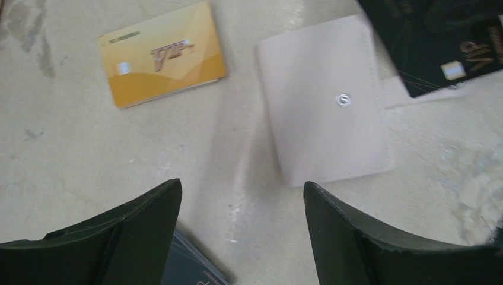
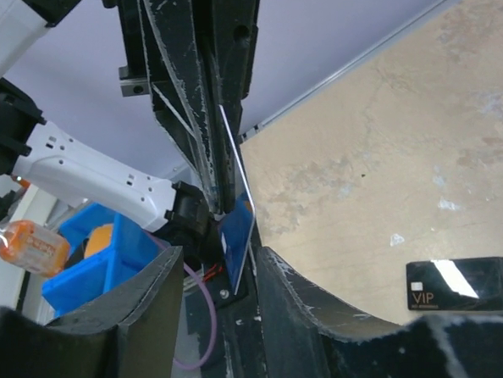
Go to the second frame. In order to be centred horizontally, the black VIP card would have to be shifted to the left.
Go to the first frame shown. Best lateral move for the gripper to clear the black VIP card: left.
